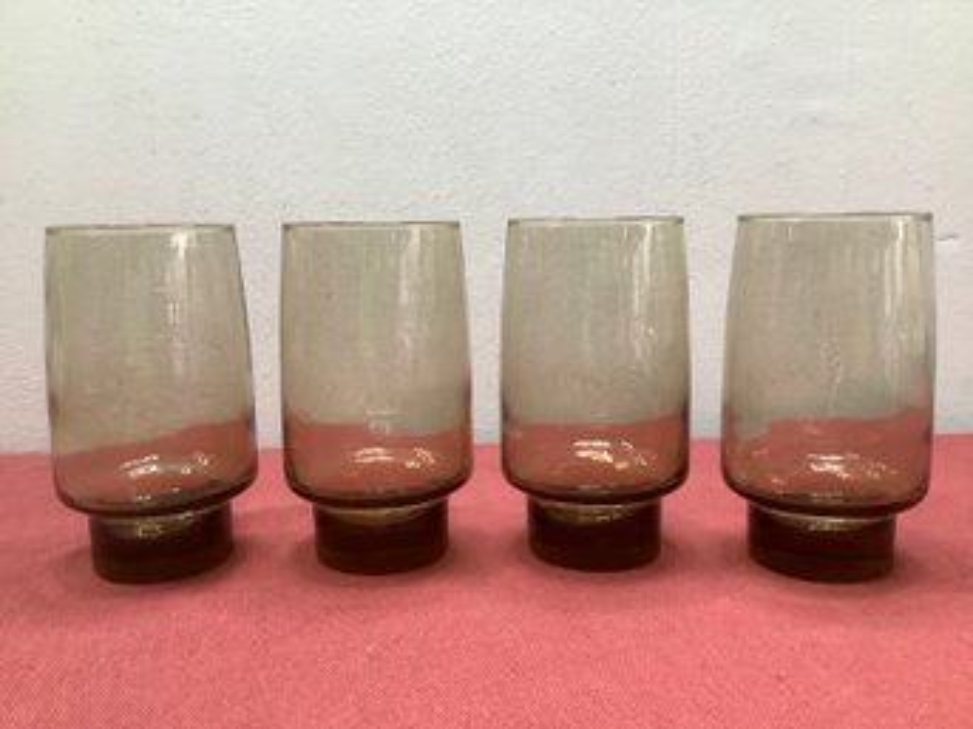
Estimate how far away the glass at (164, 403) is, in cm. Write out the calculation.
Edge pixels: (142, 223), (155, 583)
Physical size ≈ 13.1 cm
Size in the image = √((155 - 142)² + (583 - 223)²) = 360 px
Focal length ≈ 870 px
Distance = focal length × physical size / size in the image = 870 × 13.1 / 360 = 31.7 cm
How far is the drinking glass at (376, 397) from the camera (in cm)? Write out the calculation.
Edge pixels: (376, 222), (376, 575)
Physical size ≈ 13.0 cm
Size in the image = 575 - 222 = 353 px
Distance = focal length × physical size / size in the image = 870 × 13.0 / 353 = 32.0 cm
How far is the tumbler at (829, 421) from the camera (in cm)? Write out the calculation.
Edge pixels: (829, 213), (829, 582)
Physical size ≈ 13.1 cm
Size in the image = 582 - 213 = 369 px
Distance = focal length × physical size / size in the image = 870 × 13.1 / 369 = 30.9 cm
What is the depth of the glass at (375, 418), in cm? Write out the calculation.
Edge pixels: (377, 221), (375, 574)
Physical size ≈ 13.1 cm
Size in the image = √((377 - 375)² + (574 - 221)²) = 353 px
Distance = focal length × physical size / size in the image = 870 × 13.1 / 353 = 32.3 cm
